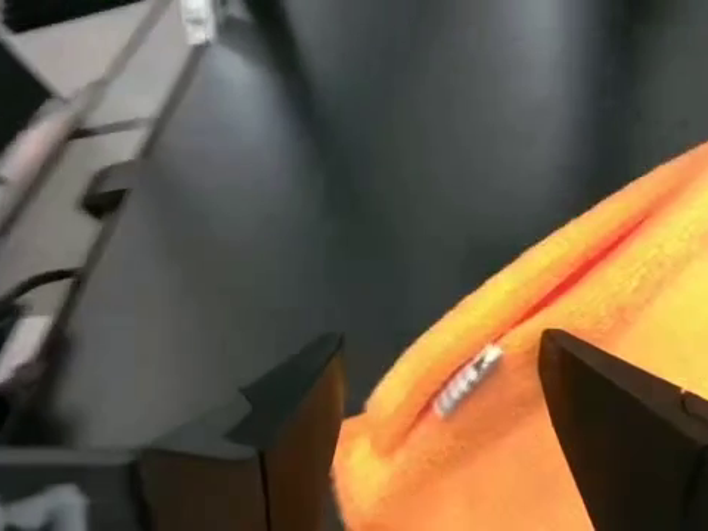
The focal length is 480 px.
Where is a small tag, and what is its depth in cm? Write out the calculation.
Location: (466, 387)
Edges: (435, 413), (499, 345)
Apparent size = sqrt((499 - 435)**2 + (413 - 345)**2) = 93 px
True size ~ 2.4 cm
Depth = focal length * true size / apparent size = 480 * 2.4 / 93 = 12.4 cm
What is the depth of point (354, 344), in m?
0.18
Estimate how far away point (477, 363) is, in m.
0.12
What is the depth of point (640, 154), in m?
0.20
